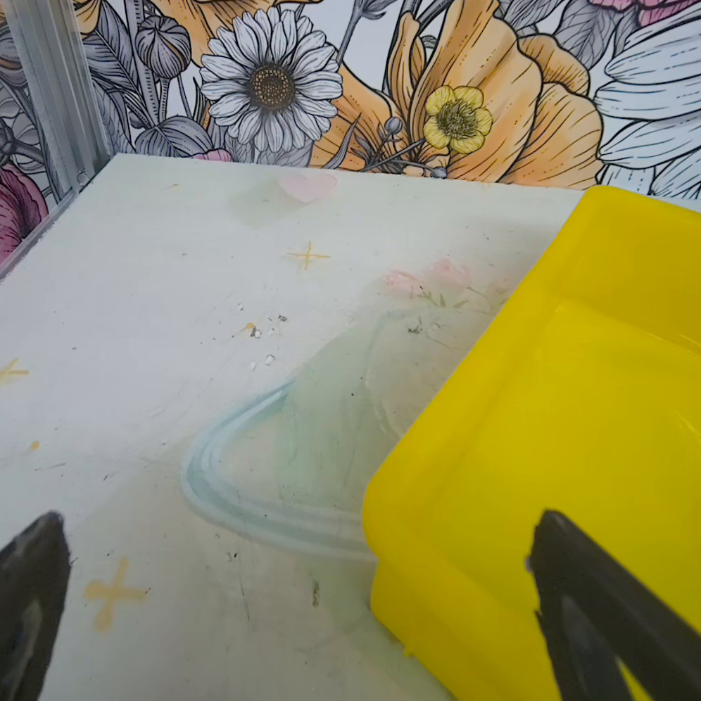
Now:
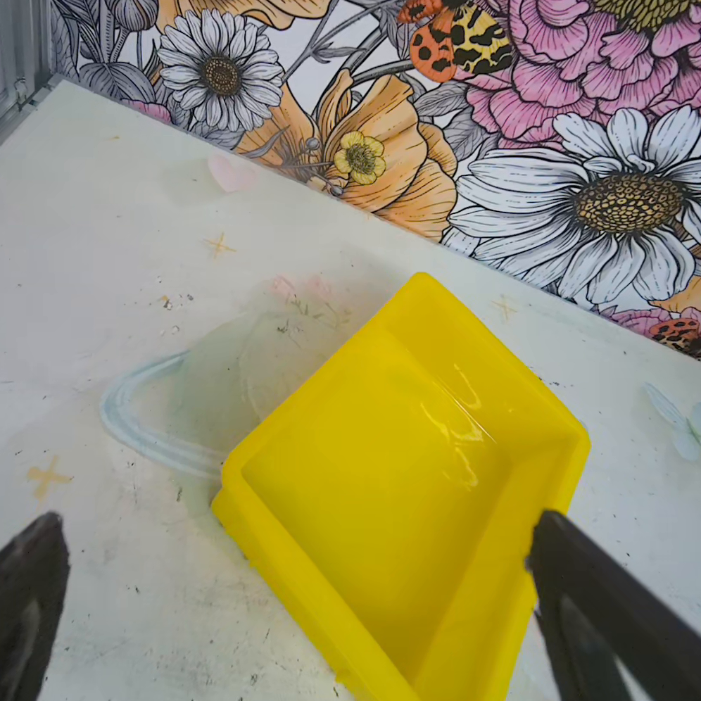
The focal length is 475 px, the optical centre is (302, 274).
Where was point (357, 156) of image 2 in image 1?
[452, 119]
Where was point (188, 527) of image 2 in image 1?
[340, 651]
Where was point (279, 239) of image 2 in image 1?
[381, 233]
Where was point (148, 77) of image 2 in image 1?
[200, 122]
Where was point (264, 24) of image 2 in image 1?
[300, 4]
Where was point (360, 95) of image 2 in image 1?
[433, 38]
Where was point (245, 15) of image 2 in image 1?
[278, 3]
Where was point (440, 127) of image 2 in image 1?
[549, 33]
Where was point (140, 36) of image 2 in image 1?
[180, 80]
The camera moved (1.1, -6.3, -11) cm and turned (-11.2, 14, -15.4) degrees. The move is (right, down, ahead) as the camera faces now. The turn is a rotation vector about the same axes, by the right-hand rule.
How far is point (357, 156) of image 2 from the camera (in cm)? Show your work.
Same point in image 1: (452, 119)
Lens distortion: small, but non-square pixels can throw off triangulation
Depth by eye: about 52.8 cm
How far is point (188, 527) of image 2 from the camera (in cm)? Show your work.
Same point in image 1: (340, 651)
Lens distortion: small, but non-square pixels can throw off triangulation
Depth by eye: about 29.9 cm
